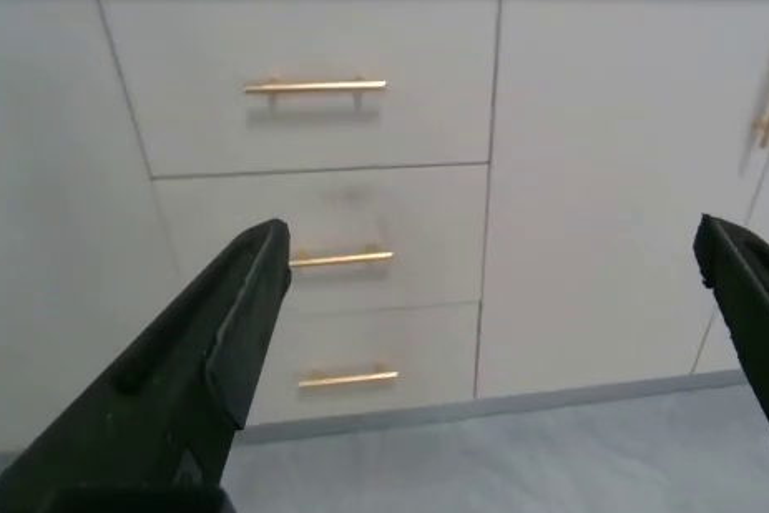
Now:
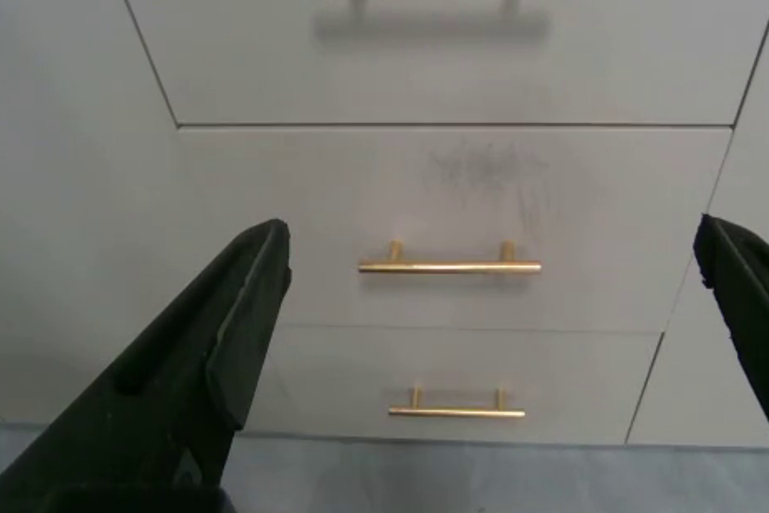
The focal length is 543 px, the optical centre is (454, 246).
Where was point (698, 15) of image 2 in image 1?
[454, 106]
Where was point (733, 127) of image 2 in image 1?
[489, 163]
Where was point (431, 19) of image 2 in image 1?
[314, 111]
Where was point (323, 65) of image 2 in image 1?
[251, 138]
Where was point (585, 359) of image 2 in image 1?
[433, 327]
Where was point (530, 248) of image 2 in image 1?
[385, 246]
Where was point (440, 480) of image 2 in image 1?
[341, 458]
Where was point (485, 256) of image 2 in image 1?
[357, 254]
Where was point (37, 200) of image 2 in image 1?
[34, 239]
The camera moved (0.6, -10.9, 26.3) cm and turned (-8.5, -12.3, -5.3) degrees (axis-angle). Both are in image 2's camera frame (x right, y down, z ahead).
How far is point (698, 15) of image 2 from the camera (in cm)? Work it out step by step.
In image 1: (454, 106)
Lens distortion: small
Without the rotation = (454, 106) rotated by (8.5, 12.3, 5.3) degrees = (594, 17)
Parallax in x = 594 − 698 = -104 px
Pixels from centre = 594 − 454 = 140 px
Depth = (focal length × move right − pixels from centre × move ahead) ÷ parallax = (543 × 0.6 − 140 × 26.3) ÷ (-104) = (325.8 − 3682) ÷ (-104) = -3356.2 ÷ (-104) = 32.3 cm
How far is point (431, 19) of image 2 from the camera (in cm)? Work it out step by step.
In image 1: (314, 111)
Lens distortion: small
Without the rotation = (314, 111) rotated by (8.5, 12.3, 5.3) degrees = (447, 19)
Parallax in x = 447 − 431 = 16 px
Pixels from centre = 447 − 454 = -7 px
Depth = (focal length × move right − pixels from centre × move ahead) ÷ parallax = (543 × 0.6 − (-7) × 26.3) ÷ 16 = (325.8 − (-184.1)) ÷ 16 = 509.9 ÷ 16 = 31.9 cm
